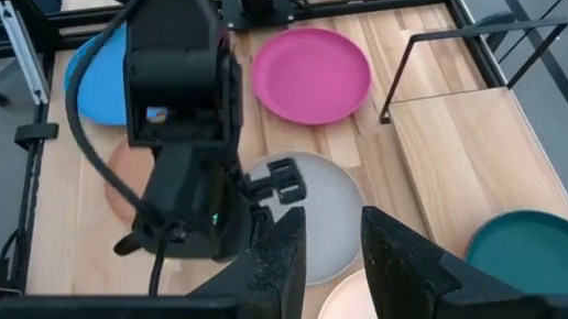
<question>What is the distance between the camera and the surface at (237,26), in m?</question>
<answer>Approximately 0.638m.</answer>
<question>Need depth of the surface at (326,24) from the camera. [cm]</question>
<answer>Approximately 66.4cm.</answer>
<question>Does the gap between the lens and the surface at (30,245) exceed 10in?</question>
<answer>Yes.</answer>
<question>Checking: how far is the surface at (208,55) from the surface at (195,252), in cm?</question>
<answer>Approximately 14.6cm.</answer>
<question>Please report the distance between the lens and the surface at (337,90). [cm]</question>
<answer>Approximately 58.9cm.</answer>
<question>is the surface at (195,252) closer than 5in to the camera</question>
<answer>No.</answer>
